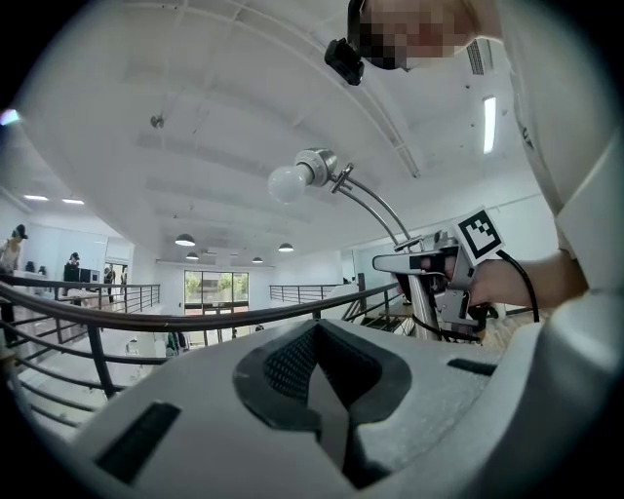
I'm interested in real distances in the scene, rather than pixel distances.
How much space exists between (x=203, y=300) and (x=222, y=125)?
7245 mm

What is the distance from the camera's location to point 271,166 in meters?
3.175

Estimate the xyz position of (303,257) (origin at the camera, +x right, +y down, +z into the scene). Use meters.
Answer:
(-0.375, 0.419, 6.121)

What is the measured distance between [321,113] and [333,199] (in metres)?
2.955

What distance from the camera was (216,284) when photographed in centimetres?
640.7

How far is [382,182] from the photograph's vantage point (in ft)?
12.587

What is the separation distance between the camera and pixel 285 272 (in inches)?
271.50

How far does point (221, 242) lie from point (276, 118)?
5782 millimetres

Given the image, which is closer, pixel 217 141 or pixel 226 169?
pixel 217 141

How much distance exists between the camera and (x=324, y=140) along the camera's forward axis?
2499 millimetres

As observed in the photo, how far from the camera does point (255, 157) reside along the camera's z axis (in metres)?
2.839

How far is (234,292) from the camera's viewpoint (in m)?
6.767

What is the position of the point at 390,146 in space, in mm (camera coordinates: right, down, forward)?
(1519, -1981, 2355)

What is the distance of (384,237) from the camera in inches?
158.49

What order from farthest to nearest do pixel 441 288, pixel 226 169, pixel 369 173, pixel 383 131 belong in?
pixel 369 173
pixel 226 169
pixel 383 131
pixel 441 288

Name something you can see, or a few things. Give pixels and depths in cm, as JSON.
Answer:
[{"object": "bare bulb", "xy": [289, 184], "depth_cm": 17.8}]

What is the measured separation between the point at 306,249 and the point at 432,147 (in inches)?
203.05
